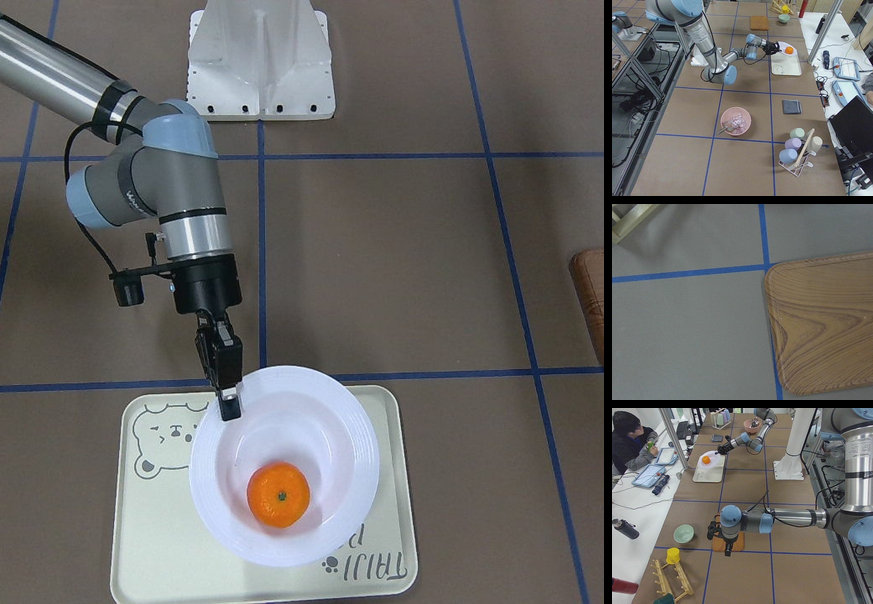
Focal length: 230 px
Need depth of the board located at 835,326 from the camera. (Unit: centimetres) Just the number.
36.8
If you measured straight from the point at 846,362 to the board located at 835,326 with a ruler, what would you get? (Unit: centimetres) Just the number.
6.0
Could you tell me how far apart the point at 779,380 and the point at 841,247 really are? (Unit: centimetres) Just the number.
24.7
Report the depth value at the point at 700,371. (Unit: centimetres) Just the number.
37.5
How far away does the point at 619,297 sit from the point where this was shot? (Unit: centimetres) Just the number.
38.2
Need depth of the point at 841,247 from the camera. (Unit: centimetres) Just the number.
38.6
